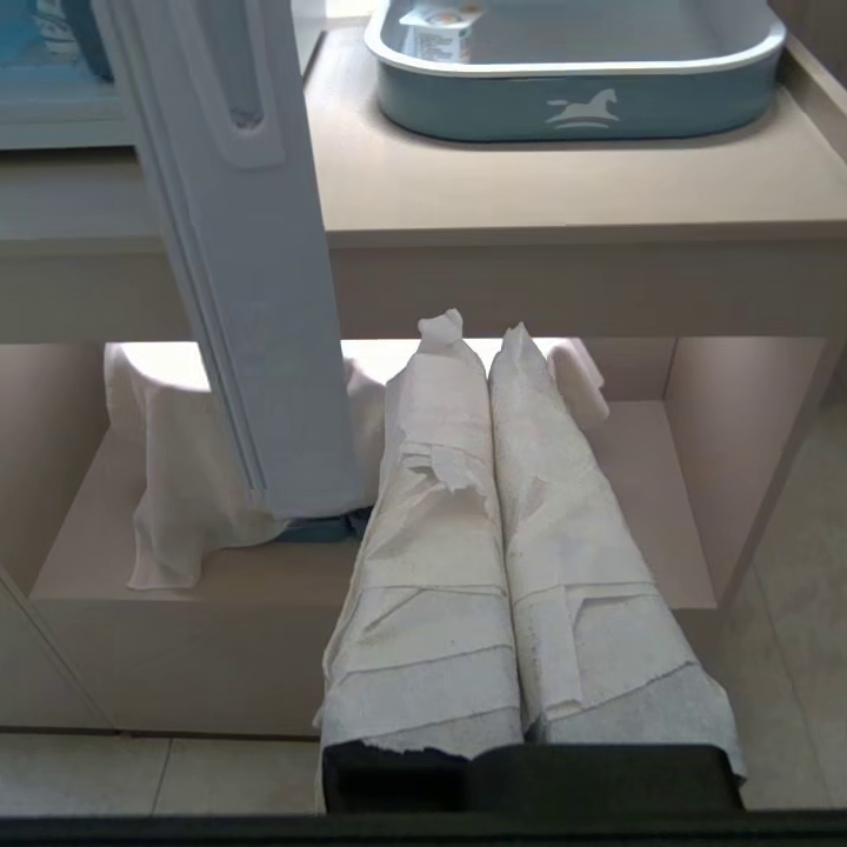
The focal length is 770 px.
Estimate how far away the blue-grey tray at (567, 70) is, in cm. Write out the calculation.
Actual size ~ 31.7 cm
Edges: (379, 70), (774, 70)
Size in pixels = 774 - 379 = 395 px
Distance from the camera = focal length * actual size / size in pixels = 770 * 31.7 / 395 = 61.8 cm
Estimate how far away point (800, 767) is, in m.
1.15
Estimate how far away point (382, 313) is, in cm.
58.6
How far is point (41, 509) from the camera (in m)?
0.96
